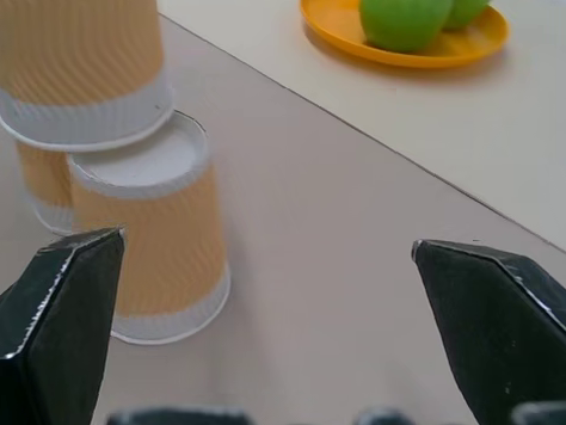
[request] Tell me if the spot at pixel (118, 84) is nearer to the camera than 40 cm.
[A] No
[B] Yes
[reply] B
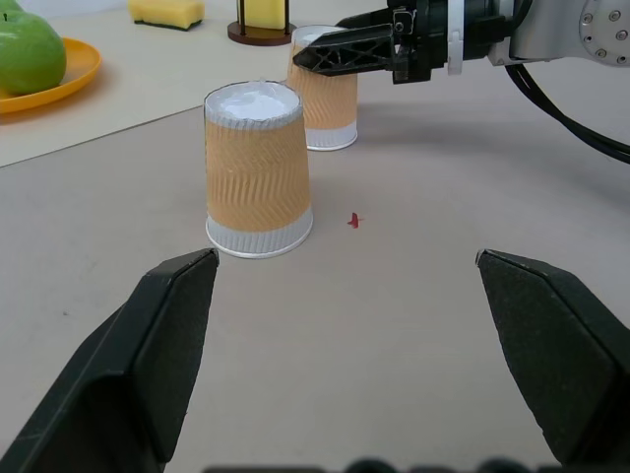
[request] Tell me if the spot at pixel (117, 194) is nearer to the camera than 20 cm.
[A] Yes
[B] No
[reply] B
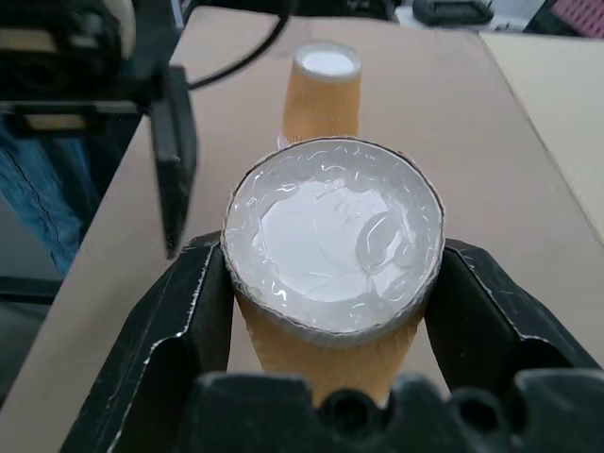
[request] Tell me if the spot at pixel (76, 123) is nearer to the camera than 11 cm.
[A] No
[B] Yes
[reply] A
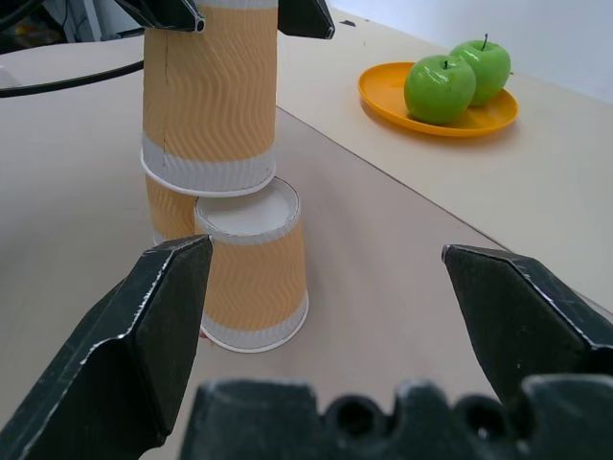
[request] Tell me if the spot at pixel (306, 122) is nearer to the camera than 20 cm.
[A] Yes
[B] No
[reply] B
